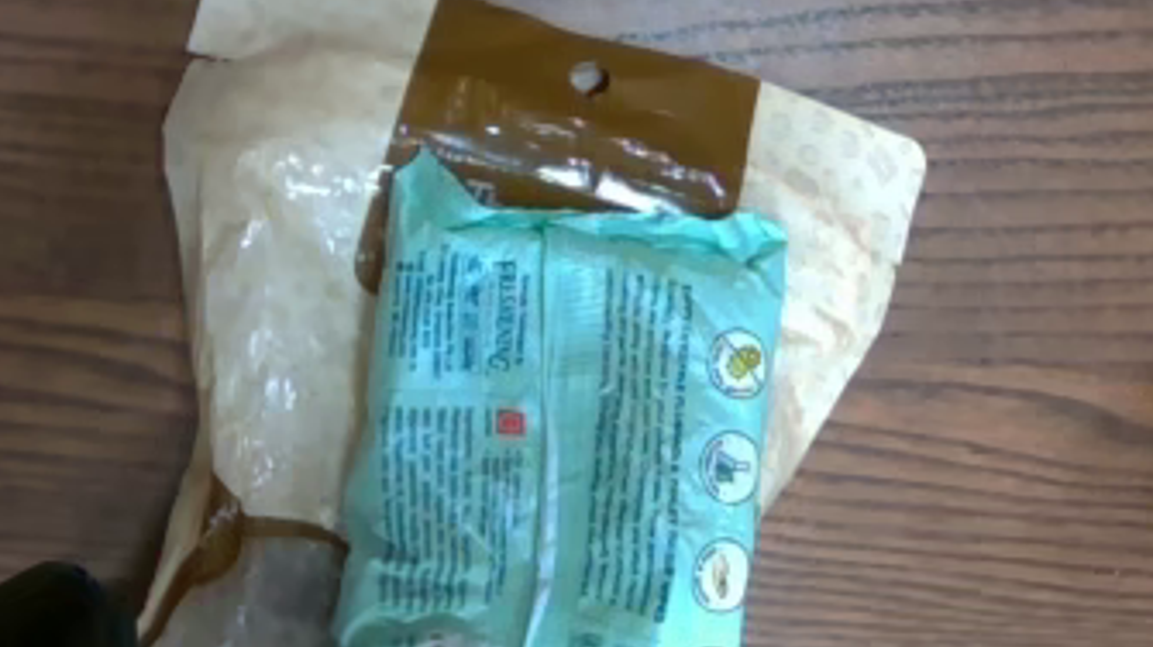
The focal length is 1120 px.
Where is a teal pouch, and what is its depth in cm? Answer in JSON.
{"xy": [576, 325], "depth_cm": 20.0}
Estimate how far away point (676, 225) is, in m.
0.217
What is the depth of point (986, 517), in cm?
26.8
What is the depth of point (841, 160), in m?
0.245
